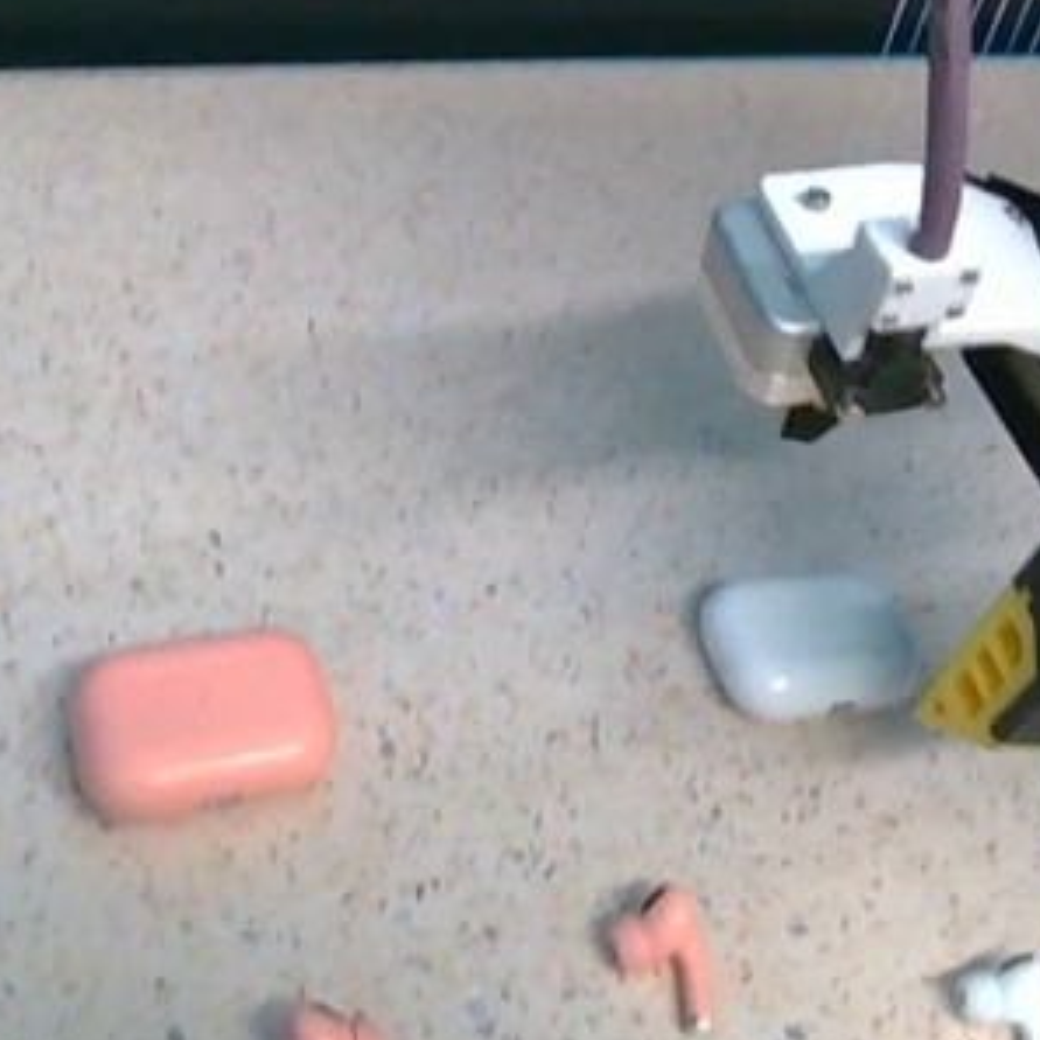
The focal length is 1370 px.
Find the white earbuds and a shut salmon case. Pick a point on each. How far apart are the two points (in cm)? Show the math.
White earbuds: at (1027, 996), depth ~ 31.6 cm
Shut salmon case: at (204, 723), depth ~ 31.8 cm
Gap in the image plane ~ 20.2 cm
Depth gap = 31.8 - 31.6 = 0.2 cm
Distance = sqrt(gap in the image plane**2 + depth gap**2) = sqrt(20.2**2 + 0.2**2) = 20.2 cm
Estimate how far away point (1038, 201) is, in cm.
32.2
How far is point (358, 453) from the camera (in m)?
0.425
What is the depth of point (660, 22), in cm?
70.1
